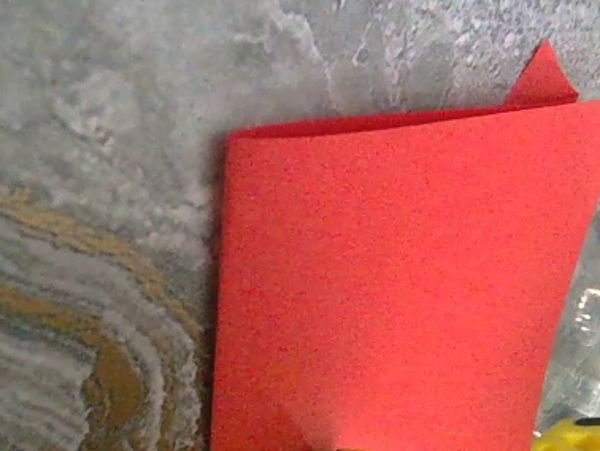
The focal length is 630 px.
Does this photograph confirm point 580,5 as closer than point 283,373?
No

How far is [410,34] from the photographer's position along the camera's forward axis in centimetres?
8.0

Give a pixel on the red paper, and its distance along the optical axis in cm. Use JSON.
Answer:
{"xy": [403, 289], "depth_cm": 9.1}

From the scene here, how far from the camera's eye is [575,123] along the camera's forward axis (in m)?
0.11

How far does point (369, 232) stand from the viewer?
3.17 inches

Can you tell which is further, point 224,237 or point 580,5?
point 580,5

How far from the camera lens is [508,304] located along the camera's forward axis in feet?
0.39

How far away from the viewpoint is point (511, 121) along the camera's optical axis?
98 millimetres

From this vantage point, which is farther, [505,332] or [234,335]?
[505,332]

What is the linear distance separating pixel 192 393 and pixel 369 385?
32 millimetres

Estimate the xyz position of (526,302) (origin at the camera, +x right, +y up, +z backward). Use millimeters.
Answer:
(46, -16, -124)

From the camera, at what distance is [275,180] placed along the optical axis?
66mm

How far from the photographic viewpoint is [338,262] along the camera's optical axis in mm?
78

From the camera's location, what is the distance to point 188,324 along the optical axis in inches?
2.58

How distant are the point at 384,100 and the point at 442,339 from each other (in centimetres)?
4.4

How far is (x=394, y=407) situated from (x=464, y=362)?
0.068 ft

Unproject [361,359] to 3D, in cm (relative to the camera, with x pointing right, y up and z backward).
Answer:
(0.9, -1.9, -8.8)
